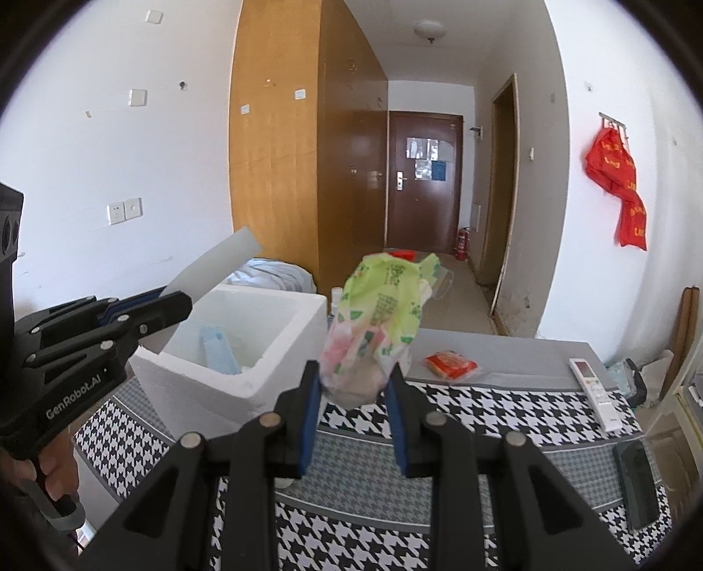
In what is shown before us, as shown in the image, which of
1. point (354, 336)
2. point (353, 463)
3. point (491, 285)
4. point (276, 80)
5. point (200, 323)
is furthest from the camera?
point (491, 285)

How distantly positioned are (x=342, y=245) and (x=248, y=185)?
77.6cm

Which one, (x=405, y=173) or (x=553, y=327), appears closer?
(x=553, y=327)

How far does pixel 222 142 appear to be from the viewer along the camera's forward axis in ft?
4.073

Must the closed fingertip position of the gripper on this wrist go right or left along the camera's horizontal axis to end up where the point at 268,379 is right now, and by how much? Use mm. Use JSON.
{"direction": "left", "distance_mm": 62}

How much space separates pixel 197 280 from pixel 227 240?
0.033 meters

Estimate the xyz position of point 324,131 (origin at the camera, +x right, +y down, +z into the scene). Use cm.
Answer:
(-14.8, -91.7, 126.1)

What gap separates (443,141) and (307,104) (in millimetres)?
2622

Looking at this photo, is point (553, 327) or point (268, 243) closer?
point (553, 327)

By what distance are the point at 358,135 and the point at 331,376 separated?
2.225m

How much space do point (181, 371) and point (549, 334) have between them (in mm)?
1560

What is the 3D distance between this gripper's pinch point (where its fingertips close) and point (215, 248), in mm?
117

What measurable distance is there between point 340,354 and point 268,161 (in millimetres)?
1491

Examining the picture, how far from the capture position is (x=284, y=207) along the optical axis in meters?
1.392

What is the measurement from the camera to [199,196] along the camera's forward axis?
1195 millimetres

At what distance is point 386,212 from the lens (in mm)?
3627

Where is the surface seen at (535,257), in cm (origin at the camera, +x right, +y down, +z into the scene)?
(105.6, -24.1, 127.6)

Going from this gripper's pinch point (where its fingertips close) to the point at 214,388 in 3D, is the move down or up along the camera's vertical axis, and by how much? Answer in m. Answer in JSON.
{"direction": "down", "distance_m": 0.028}

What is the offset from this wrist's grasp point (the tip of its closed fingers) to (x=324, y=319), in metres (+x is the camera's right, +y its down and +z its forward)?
(-0.032, -0.013, 0.180)

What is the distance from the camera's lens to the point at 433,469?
64 millimetres

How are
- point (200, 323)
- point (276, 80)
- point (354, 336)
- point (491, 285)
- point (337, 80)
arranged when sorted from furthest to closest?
point (491, 285)
point (337, 80)
point (276, 80)
point (200, 323)
point (354, 336)

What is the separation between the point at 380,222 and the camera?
3.303m

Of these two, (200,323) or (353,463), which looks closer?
(353,463)

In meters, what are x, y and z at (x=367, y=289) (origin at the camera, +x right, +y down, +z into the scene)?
(0.007, -0.004, 0.119)

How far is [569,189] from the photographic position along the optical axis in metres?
0.857

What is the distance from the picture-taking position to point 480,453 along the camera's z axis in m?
0.063

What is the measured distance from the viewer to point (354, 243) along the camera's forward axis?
2.160m
